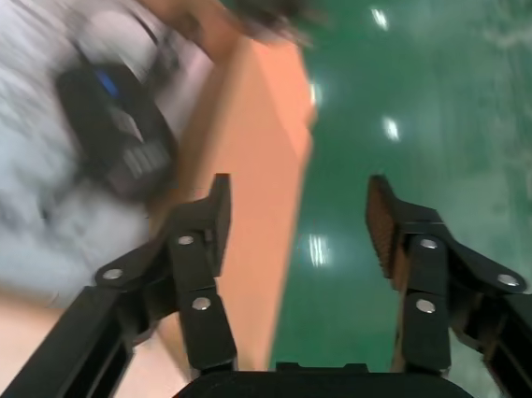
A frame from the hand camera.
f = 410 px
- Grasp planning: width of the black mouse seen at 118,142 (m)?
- 0.055 m
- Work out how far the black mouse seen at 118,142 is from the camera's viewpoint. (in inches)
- 10.2 in
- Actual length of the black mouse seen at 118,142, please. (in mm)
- 97 mm
